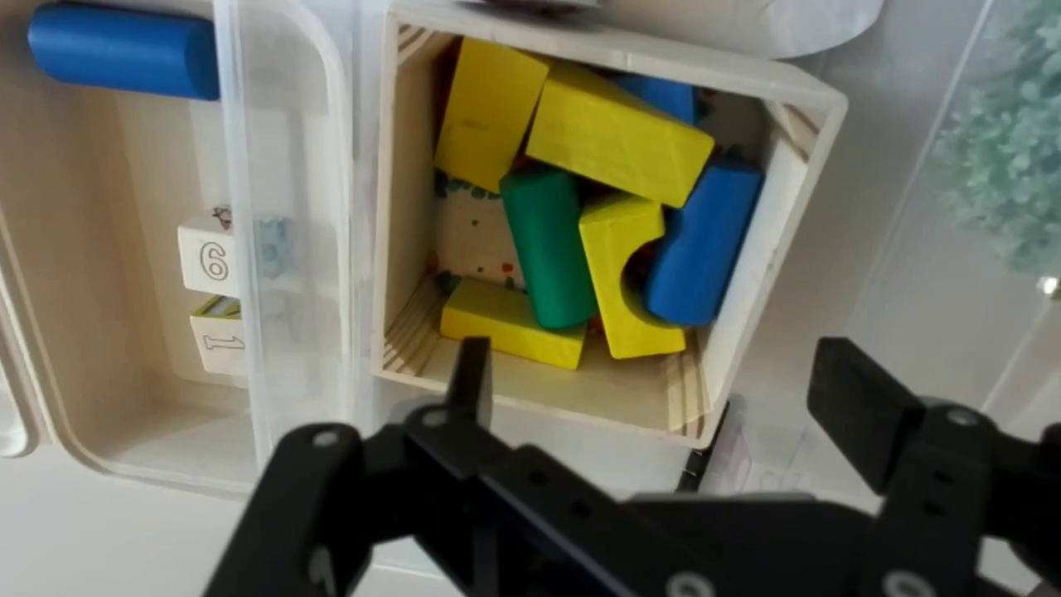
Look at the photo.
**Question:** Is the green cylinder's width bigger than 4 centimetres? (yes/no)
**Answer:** No

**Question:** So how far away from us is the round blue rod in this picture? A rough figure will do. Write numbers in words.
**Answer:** Twenty-two centimetres

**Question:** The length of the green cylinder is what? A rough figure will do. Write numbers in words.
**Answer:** Six centimetres

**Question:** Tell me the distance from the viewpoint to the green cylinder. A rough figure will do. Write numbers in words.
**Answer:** Twenty-three centimetres

